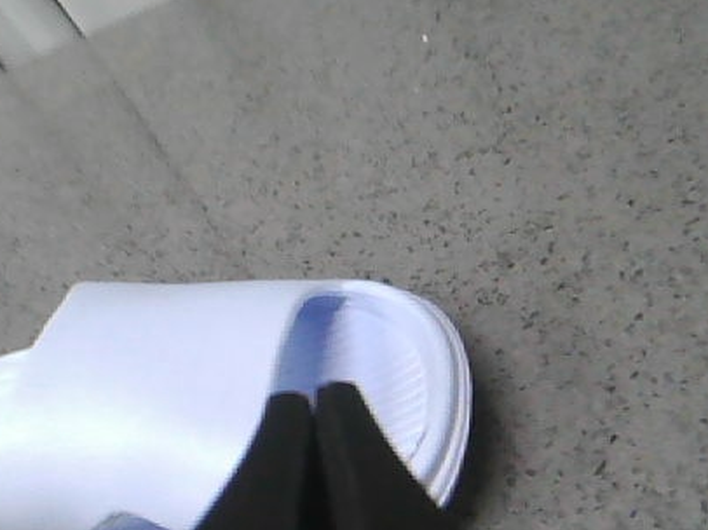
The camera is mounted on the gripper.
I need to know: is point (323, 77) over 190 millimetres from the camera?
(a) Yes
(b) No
a
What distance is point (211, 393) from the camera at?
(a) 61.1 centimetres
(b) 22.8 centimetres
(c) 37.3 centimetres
b
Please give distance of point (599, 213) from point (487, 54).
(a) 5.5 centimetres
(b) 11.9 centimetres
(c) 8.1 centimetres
b
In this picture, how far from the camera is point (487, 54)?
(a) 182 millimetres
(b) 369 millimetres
b
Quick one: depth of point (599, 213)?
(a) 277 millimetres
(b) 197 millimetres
a
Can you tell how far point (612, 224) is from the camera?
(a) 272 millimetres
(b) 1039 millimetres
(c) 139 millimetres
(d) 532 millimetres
a
